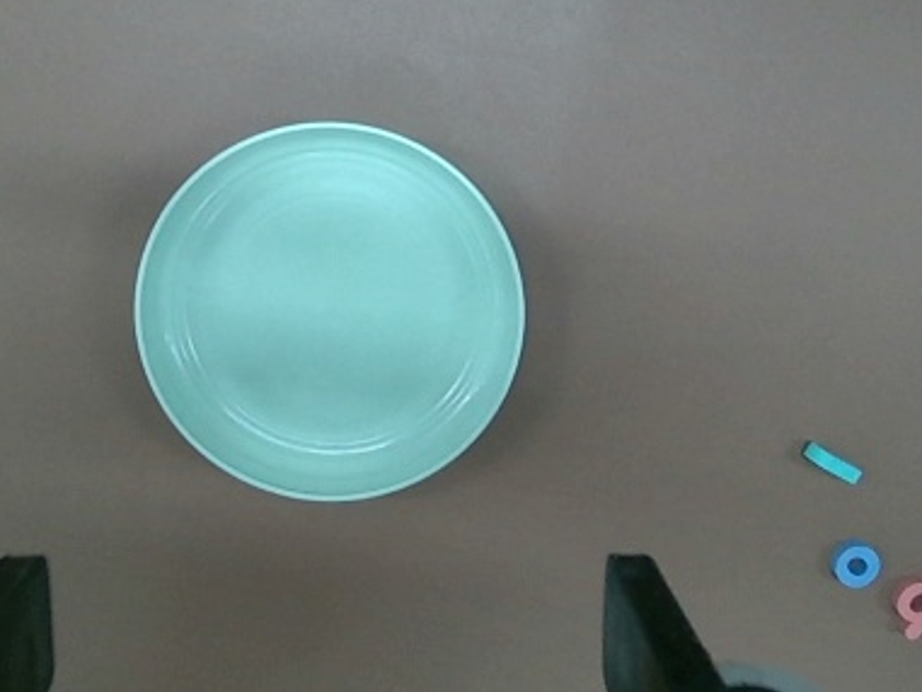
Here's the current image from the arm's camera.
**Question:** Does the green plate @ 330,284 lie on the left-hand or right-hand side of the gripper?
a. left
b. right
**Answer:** a

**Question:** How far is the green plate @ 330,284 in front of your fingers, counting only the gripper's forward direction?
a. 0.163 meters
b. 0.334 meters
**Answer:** b

